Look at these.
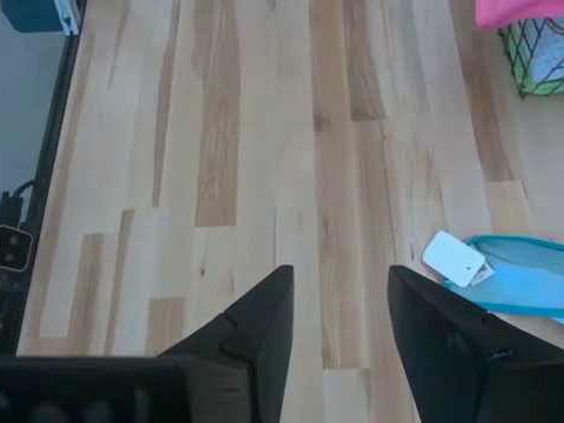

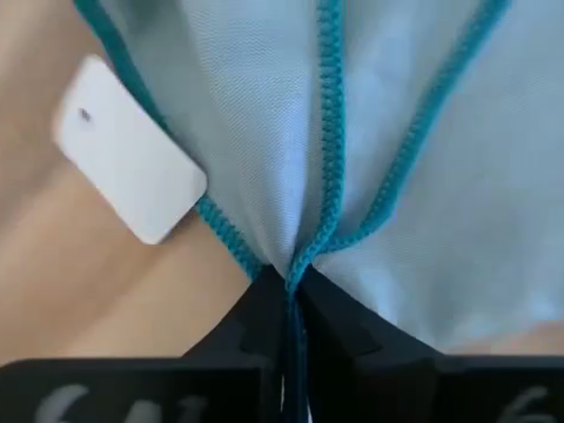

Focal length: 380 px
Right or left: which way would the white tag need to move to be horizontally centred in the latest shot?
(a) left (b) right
(b) right

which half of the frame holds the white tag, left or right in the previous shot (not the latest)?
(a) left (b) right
(b) right

